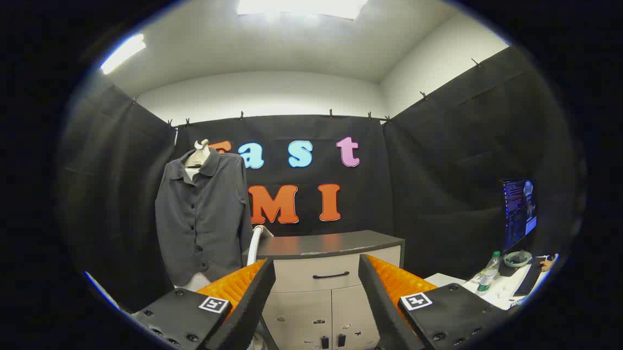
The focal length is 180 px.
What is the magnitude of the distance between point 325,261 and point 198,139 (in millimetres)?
1672

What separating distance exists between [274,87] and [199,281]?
2.67 metres

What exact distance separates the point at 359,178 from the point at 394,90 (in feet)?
5.99

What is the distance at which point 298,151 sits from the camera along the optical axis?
1527 mm

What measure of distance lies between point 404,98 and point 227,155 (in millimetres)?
2303

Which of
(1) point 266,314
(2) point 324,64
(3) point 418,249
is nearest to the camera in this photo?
(1) point 266,314

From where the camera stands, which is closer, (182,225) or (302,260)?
(302,260)

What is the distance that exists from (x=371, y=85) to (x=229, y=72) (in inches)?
94.72

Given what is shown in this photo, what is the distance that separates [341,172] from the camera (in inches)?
59.53

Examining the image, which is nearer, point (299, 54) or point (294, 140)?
point (294, 140)

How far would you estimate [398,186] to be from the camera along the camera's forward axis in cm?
148.7

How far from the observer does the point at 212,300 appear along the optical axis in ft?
0.20

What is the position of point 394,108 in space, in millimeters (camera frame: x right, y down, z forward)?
(1180, -1123, 2218)

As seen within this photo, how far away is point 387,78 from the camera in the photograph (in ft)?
7.56

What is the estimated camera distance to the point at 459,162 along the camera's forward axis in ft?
2.89

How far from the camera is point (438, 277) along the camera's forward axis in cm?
75.7

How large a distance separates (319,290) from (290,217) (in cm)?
89.7

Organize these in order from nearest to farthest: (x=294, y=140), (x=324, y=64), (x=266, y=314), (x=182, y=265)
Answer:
1. (x=266, y=314)
2. (x=182, y=265)
3. (x=294, y=140)
4. (x=324, y=64)

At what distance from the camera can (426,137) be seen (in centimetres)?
117.6

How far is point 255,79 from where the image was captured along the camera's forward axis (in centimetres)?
230.6

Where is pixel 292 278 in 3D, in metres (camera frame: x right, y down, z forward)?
(-0.069, 0.398, 0.505)

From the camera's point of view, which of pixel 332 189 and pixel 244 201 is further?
pixel 332 189

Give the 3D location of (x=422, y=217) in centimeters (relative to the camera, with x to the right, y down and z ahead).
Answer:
(86.7, 36.5, 117.5)
